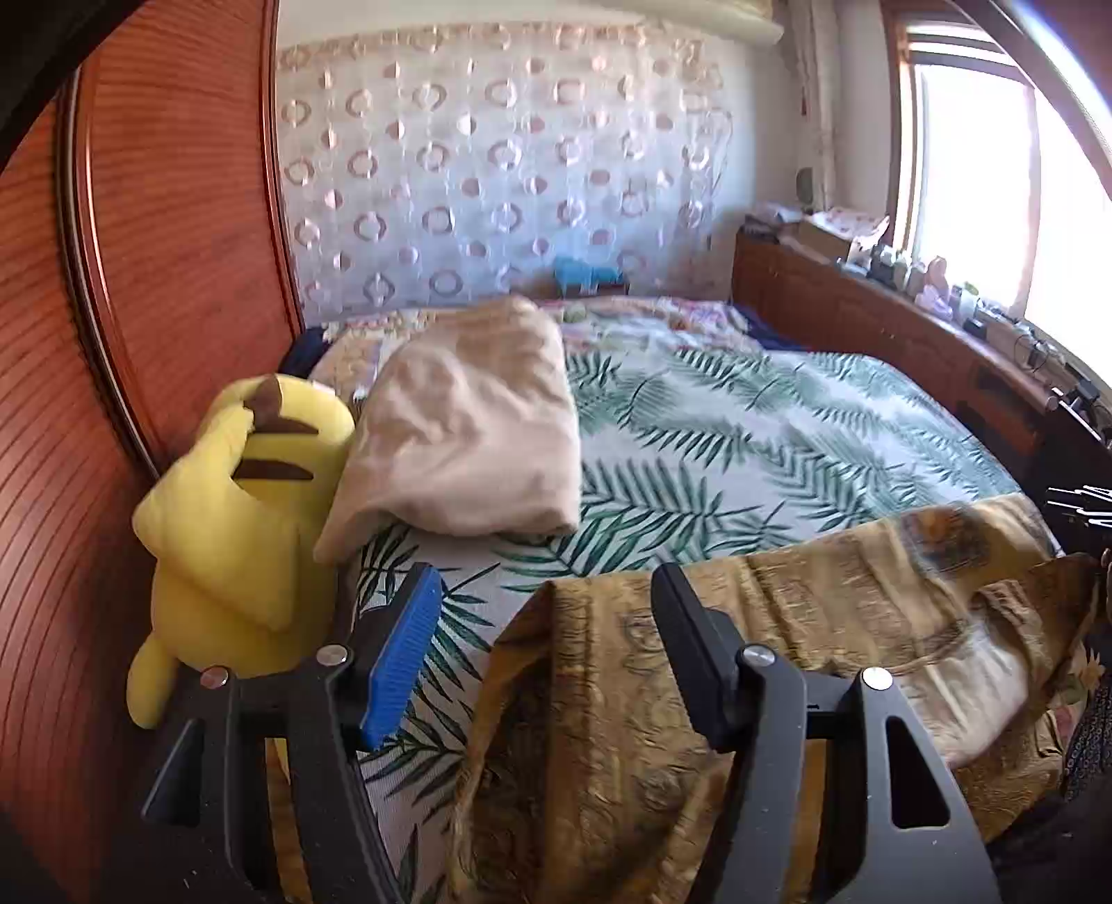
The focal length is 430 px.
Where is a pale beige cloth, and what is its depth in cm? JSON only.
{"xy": [465, 444], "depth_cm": 26.3}
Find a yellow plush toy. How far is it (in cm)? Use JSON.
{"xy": [233, 519], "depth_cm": 28.7}
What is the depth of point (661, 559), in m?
0.230
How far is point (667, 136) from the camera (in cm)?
150.6
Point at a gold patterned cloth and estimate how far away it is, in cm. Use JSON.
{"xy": [589, 792], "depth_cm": 12.3}
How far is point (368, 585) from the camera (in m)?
0.214
